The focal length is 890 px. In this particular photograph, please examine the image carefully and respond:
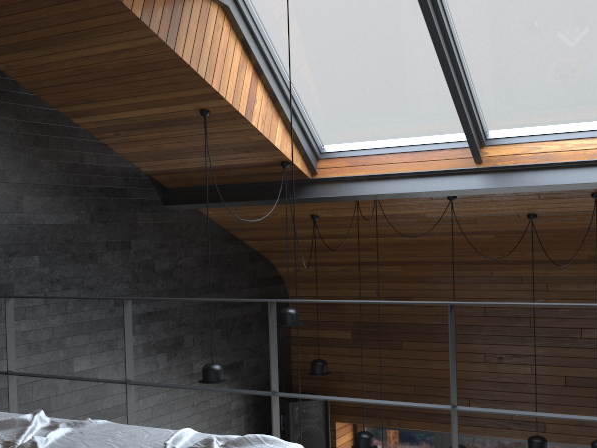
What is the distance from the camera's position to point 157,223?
24.6ft

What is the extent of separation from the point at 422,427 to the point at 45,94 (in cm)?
502

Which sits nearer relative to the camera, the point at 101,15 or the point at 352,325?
the point at 101,15

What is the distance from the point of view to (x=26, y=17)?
5.26m

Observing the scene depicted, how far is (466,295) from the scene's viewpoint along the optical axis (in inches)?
342

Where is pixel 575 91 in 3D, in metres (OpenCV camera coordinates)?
(1.80, -0.86, 6.00)

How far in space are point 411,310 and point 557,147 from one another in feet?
10.3

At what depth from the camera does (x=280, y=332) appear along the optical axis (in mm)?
9389

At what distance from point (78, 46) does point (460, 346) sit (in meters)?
4.95

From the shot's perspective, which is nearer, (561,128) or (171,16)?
(171,16)

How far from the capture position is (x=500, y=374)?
8571 millimetres

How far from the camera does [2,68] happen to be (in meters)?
5.93

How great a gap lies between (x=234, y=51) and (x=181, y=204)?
6.08ft

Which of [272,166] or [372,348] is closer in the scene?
[272,166]

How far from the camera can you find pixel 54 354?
6.32 metres

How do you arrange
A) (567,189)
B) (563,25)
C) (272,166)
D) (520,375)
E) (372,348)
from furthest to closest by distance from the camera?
(372,348)
(520,375)
(272,166)
(567,189)
(563,25)

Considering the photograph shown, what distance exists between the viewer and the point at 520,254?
26.3 ft

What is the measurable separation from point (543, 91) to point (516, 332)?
10.2 ft

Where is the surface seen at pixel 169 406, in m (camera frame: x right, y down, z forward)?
(-1.11, 1.58, 7.56)

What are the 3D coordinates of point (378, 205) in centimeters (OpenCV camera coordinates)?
(65, -15, 736)

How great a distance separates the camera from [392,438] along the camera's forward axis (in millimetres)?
9573

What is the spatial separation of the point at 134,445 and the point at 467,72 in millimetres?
4213

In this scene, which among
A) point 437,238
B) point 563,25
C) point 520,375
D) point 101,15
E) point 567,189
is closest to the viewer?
point 101,15
